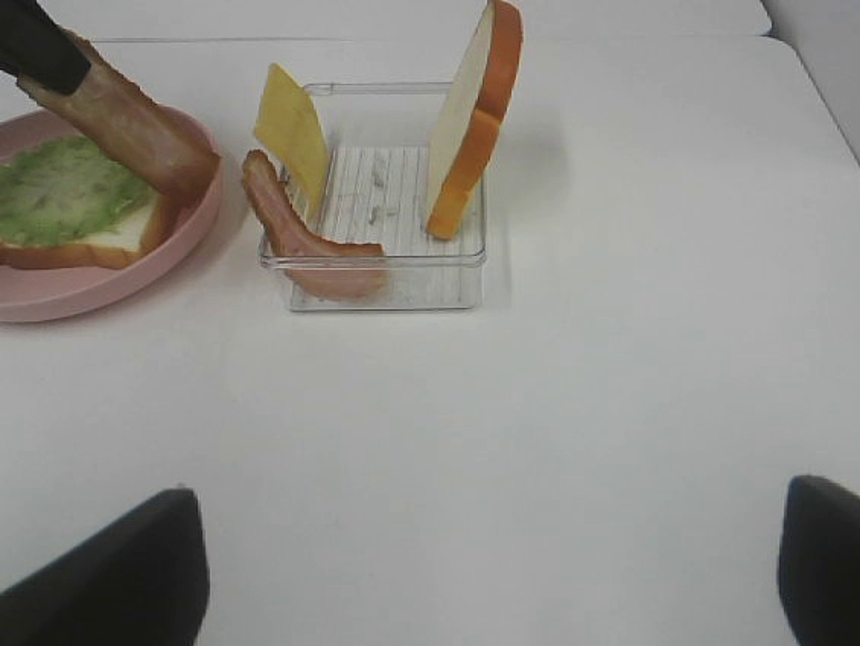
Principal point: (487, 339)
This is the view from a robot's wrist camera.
Quick one: the bacon strip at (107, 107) relative to the gripper fingertips, in cm, axes x right, y down, z forward?
[-22.3, -16.7, 33.1]
How far is the bread slice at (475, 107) from the closed-fingertip point along each camera axis (x right, y down, z forward)? Report x, y, z in cm, measured from the fingertips.
[-0.7, -16.4, 31.8]
